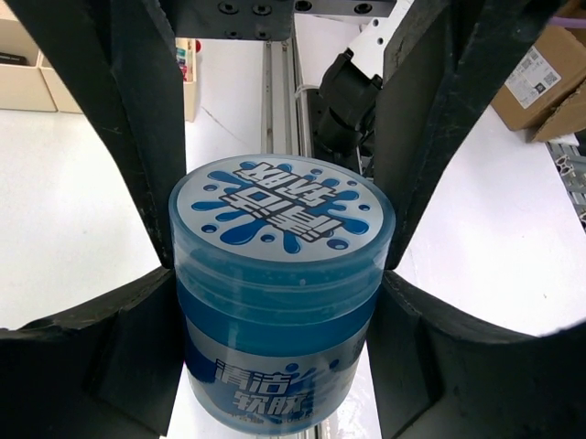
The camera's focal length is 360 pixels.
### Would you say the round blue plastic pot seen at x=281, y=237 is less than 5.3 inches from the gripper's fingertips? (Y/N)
Y

